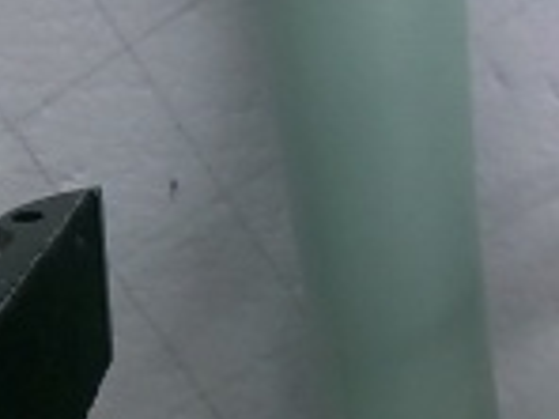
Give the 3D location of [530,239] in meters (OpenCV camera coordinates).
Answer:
(0.034, 0.004, 0.112)

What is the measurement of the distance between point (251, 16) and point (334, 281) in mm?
37

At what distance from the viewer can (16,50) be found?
109 mm

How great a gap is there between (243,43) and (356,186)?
31 millimetres

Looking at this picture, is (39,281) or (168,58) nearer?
(39,281)

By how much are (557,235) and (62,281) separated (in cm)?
6.7

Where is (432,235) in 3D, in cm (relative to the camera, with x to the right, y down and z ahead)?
(1.6, 0.3, 8.8)

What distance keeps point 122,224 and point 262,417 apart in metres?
0.04

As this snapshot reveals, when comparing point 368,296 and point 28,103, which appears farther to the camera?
point 28,103

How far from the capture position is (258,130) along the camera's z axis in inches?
4.32

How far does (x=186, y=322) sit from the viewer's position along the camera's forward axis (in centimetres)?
11.7

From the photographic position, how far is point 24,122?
11.1cm

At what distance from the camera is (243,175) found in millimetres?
111

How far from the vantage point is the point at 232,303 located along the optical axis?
11.6cm

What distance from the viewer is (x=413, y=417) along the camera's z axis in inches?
3.66

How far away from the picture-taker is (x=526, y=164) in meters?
0.11

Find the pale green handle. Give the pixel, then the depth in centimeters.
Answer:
(364, 134), 9.2 centimeters
